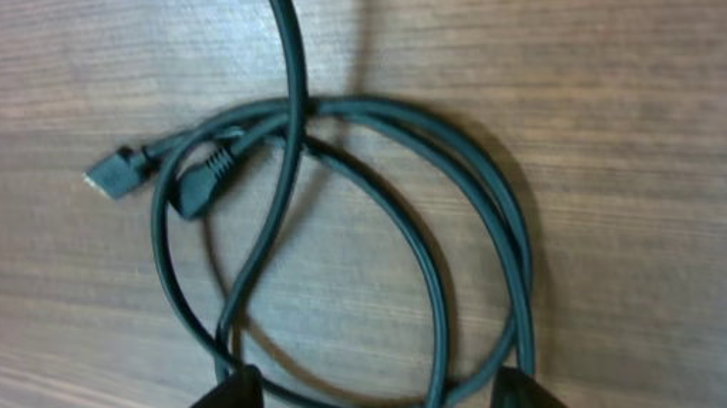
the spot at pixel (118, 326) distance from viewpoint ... 21.8 centimeters
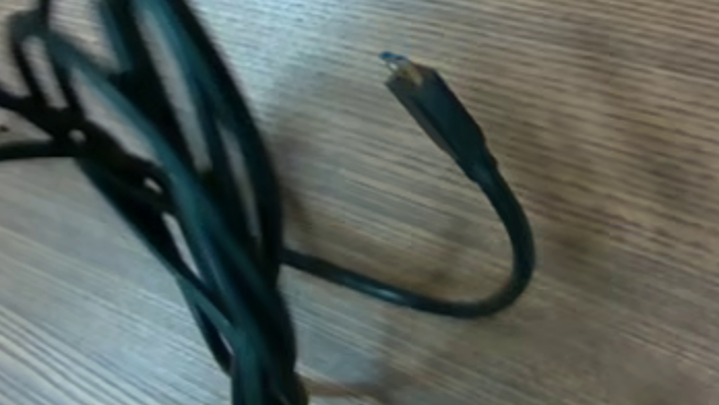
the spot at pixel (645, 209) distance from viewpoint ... 19.8 centimeters
